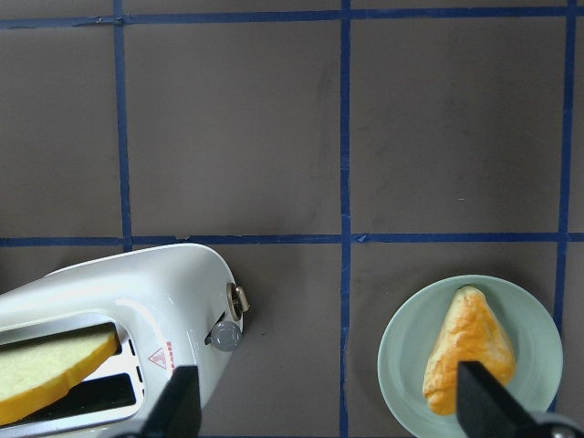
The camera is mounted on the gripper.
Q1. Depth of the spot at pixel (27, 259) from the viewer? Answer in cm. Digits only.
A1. 48.5

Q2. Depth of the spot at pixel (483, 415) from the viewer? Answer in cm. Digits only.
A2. 12.5

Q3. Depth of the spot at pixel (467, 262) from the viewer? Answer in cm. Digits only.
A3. 47.2

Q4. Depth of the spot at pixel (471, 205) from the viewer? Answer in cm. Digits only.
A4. 46.5

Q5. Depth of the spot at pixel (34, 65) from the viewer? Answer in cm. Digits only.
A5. 46.1

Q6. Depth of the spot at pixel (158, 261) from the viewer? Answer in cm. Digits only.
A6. 37.8

